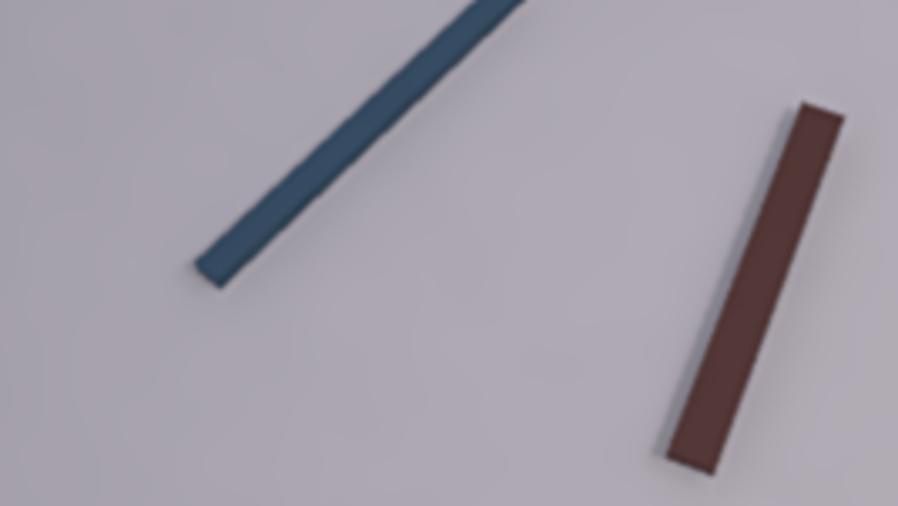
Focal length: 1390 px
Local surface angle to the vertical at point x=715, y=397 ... 90 degrees
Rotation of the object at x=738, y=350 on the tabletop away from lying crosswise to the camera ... 66 degrees
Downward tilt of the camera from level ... 62 degrees
